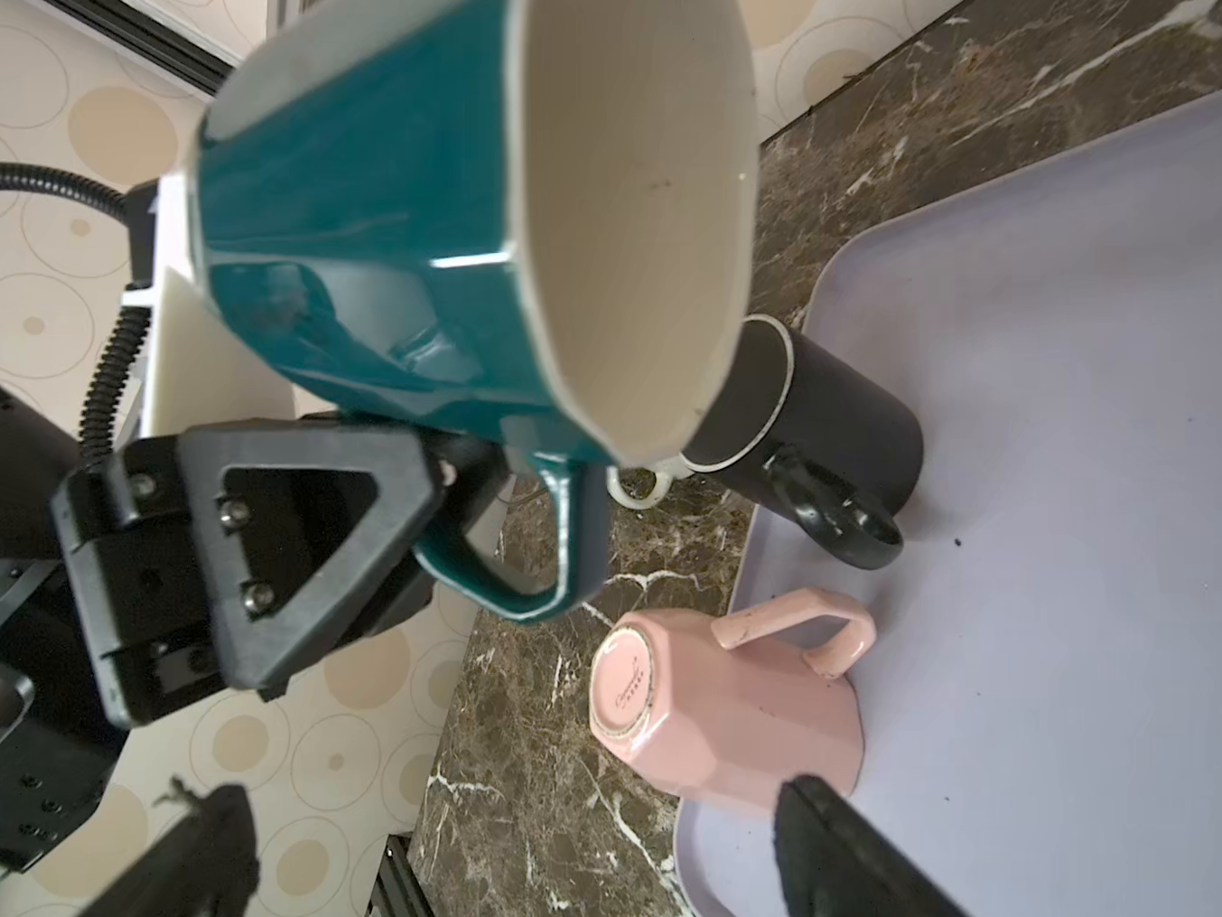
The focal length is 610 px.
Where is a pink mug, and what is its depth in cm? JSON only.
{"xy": [728, 712], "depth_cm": 25.5}
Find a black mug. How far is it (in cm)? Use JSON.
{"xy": [806, 437], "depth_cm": 27.6}
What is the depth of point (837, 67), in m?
0.484
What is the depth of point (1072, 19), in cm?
31.6
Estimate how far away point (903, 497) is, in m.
0.303
